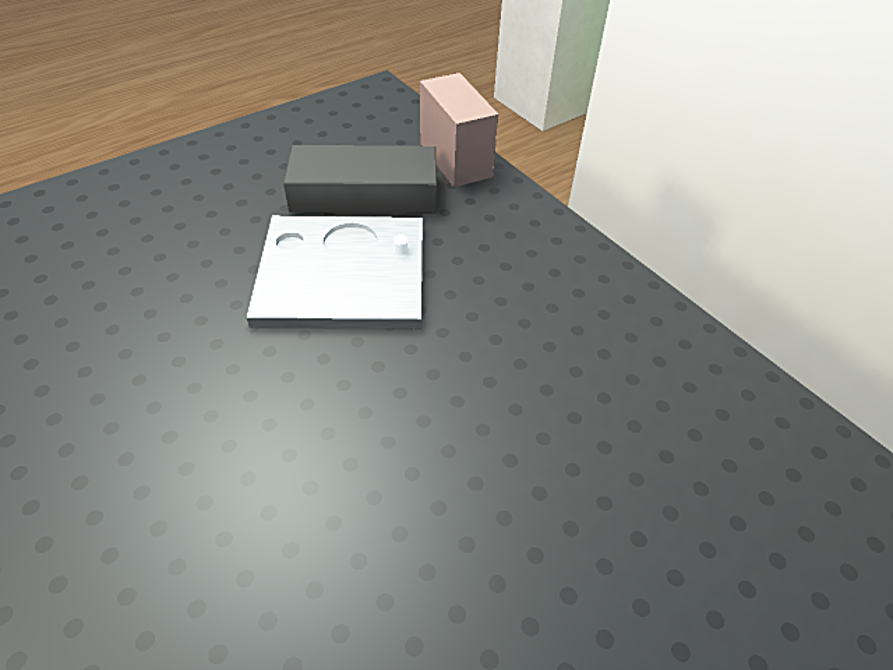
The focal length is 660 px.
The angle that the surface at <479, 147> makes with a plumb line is 0 degrees.
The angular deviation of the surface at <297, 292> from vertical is 90 degrees.
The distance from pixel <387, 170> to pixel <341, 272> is 4 inches.
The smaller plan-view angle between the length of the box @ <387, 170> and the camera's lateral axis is 1 degree.
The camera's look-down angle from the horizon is 49 degrees.
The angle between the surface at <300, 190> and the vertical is 1 degree.
